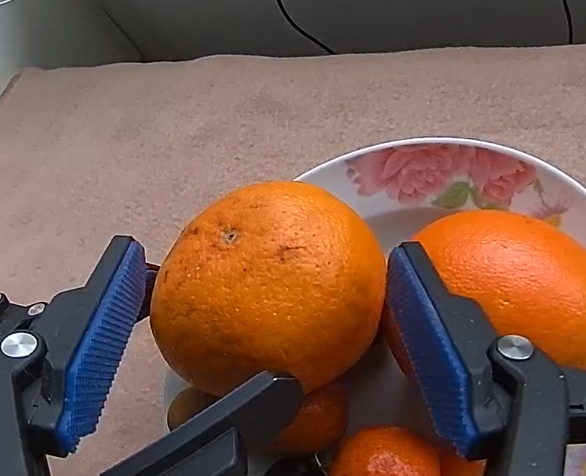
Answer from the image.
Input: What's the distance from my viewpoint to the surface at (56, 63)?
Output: Approximately 495 mm
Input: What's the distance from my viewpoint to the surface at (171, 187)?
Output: Approximately 280 mm
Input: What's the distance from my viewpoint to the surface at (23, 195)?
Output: Approximately 342 mm
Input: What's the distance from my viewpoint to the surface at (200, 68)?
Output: Approximately 319 mm
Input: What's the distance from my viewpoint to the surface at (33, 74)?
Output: Approximately 431 mm
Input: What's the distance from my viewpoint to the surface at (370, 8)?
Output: Approximately 388 mm
